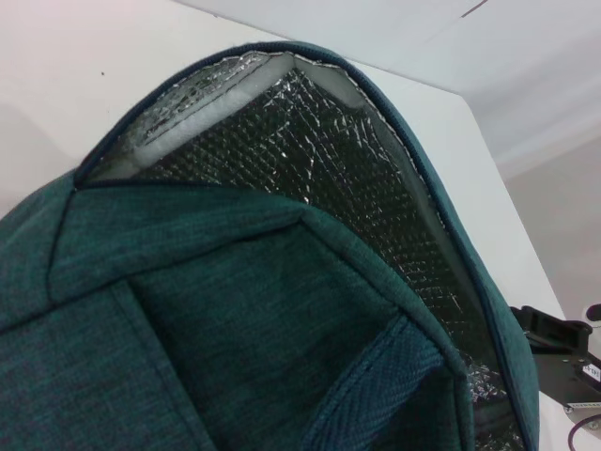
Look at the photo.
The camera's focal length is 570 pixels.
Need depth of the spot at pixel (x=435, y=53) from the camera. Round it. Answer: 0.67 metres
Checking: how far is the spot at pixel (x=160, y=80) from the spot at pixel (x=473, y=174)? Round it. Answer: 0.49 metres
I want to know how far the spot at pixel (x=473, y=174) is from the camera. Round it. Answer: 0.76 metres
